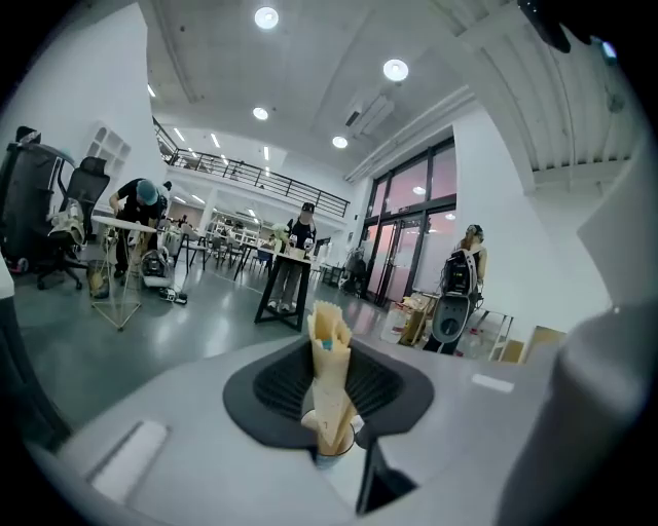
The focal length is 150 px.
[request] Is point x=402, y=179 more in the foreground than point x=406, y=278? Return a boolean.
[reply] false
[request] Is point x=331, y=124 more in the foreground than point x=263, y=152? Return a boolean.
[reply] true
[request] Is point x=421, y=314 more in the foreground than point x=382, y=173? Return a boolean.
[reply] true
[request] Is point x=348, y=116 more than 8.8m from where the picture was taken? Return a boolean.
[reply] false
[request] Estimate, in the real 3D scene, the distance from point x=331, y=124 to point x=348, y=116.
[reply] ~0.68m
